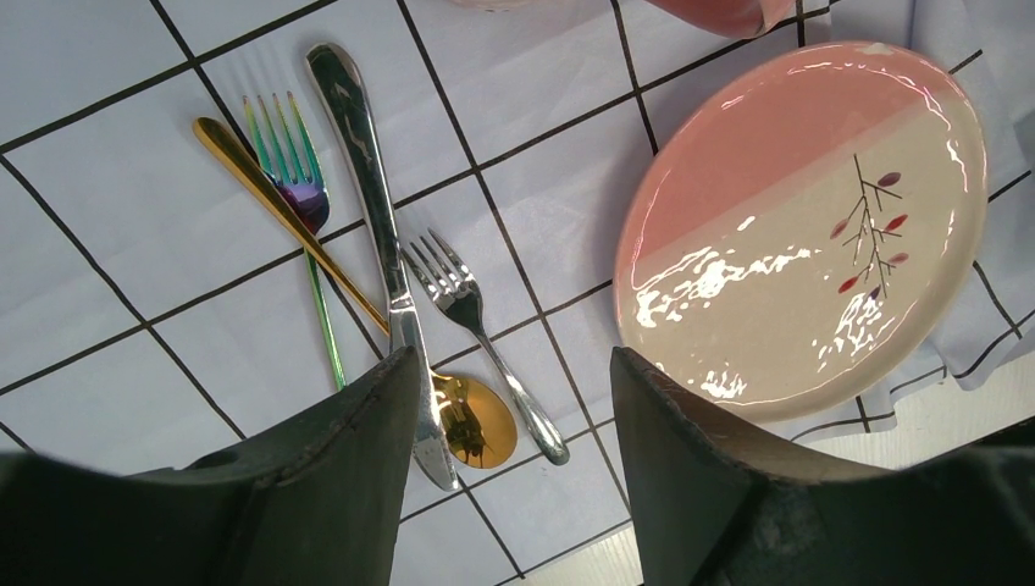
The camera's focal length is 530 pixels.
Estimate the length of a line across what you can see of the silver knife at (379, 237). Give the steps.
True size ≈ 23.3 cm
Opposite edges: (326, 43), (449, 489)
Size in pixels = √((449 - 326)² + (489 - 43)²) = 463 px
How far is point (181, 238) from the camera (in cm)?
22.1
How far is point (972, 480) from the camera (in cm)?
3.4
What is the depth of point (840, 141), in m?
0.259
